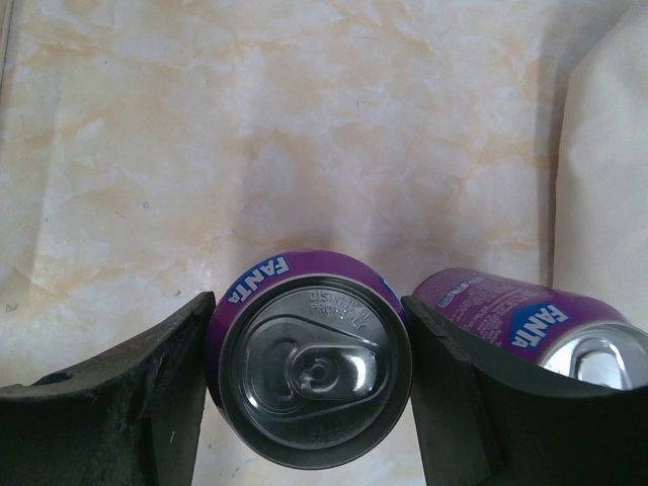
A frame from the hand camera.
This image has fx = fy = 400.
Between point (400, 329) and point (225, 189), the object deeper in the scene is point (225, 189).
The segment joining point (41, 115) and point (229, 451) has a length of 0.211 m.
In this image, the depth of point (105, 276) is roughly 0.215 m.
Between point (225, 189) and point (400, 329), the distance is 0.143 m.
